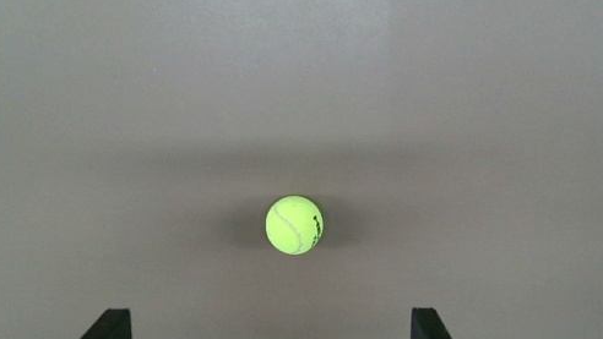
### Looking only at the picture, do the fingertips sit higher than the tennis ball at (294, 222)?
No

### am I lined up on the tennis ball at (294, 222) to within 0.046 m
No

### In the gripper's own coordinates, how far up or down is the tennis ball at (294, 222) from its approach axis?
Down: 2 in

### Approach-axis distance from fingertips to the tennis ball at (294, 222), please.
~14 in

